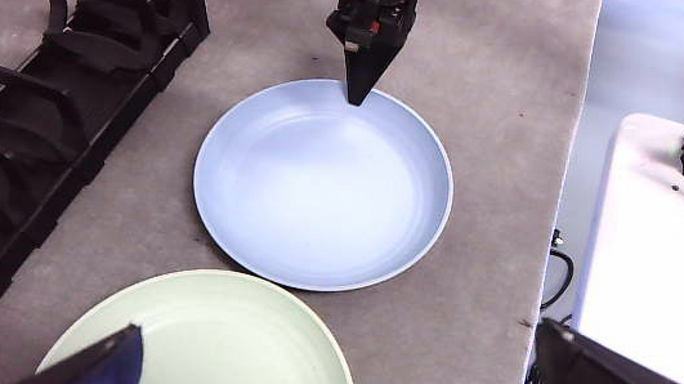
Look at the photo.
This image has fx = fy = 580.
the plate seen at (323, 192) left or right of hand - left
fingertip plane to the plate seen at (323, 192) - 0.335 m
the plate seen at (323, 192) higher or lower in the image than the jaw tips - higher
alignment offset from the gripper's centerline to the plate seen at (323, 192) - left by 0.014 m / down by 0.070 m
